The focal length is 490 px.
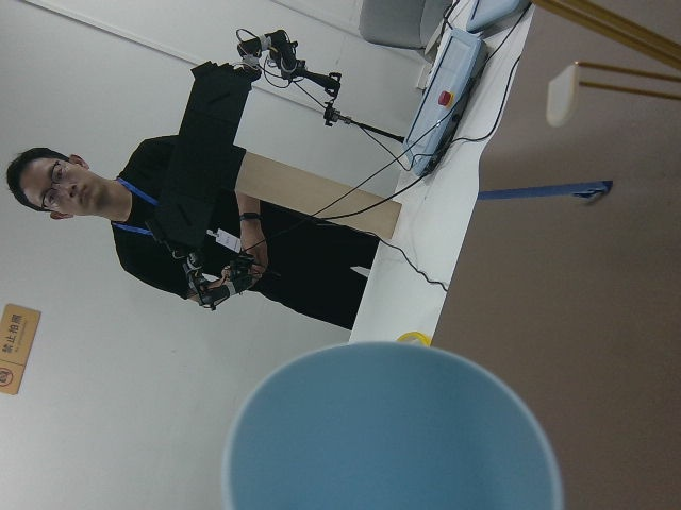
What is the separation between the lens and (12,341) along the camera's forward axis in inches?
87.58

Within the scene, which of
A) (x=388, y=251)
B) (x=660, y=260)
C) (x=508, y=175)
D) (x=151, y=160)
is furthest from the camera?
(x=151, y=160)

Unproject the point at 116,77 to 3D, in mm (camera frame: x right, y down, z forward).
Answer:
(-1023, -823, 2250)

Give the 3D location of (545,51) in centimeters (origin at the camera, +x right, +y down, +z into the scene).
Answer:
(23.2, -23.3, 55.9)

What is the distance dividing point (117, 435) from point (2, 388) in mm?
547

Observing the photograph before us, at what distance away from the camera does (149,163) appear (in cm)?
154.9

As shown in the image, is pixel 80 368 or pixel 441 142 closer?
pixel 441 142

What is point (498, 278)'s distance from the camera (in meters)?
0.51

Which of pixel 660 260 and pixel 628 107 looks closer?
pixel 660 260

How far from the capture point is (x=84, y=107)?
2231 mm

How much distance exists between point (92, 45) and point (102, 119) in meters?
0.33

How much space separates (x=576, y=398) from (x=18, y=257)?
2461 millimetres

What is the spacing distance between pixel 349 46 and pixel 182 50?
2.662 feet

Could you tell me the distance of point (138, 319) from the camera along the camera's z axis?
2.34 m

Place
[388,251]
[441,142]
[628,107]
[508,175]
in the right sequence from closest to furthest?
[628,107]
[508,175]
[441,142]
[388,251]

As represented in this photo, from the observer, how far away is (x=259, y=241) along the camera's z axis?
59.17 inches

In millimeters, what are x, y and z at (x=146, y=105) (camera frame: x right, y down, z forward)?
(-900, -703, 2287)

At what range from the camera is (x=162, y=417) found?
7.816 feet

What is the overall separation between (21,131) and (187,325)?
1.14 m

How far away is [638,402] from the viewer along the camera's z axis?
31.3cm

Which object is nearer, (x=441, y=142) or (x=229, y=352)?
(x=441, y=142)

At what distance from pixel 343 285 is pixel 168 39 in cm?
151.7

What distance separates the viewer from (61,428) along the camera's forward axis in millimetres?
2287
